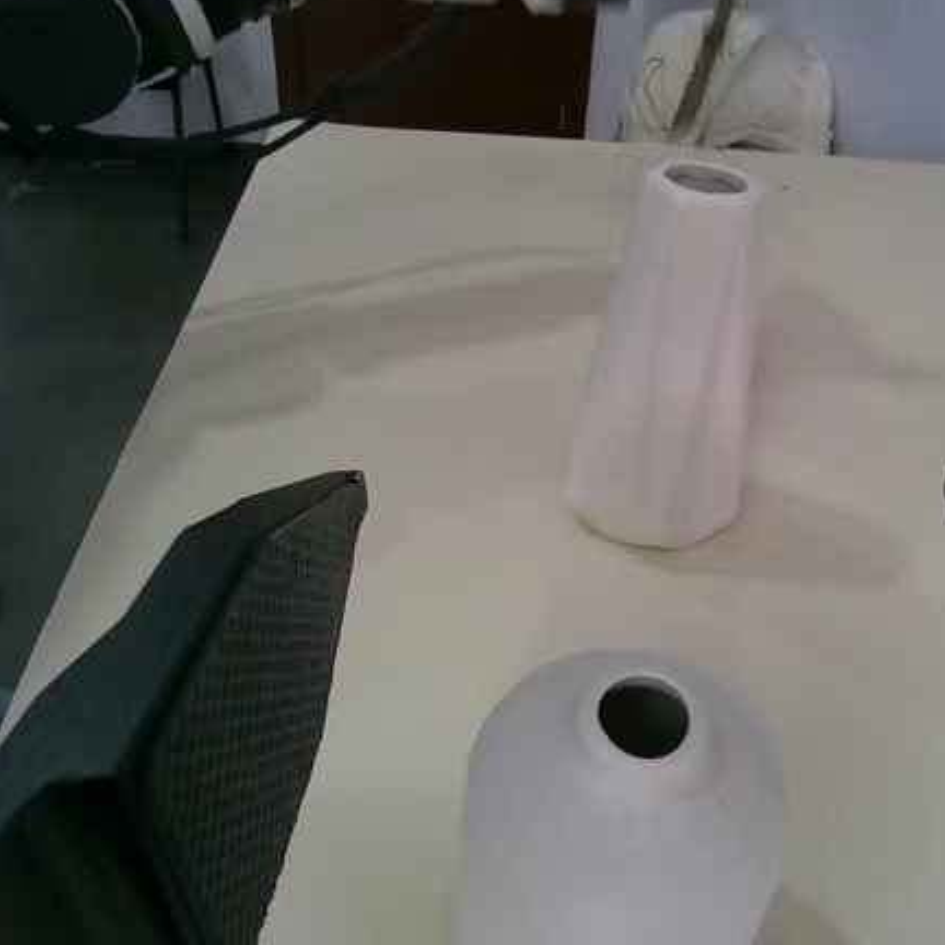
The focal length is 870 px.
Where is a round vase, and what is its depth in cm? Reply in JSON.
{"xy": [620, 817], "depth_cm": 16.0}
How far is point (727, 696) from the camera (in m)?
0.186
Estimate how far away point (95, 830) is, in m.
0.055
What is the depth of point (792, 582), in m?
0.342
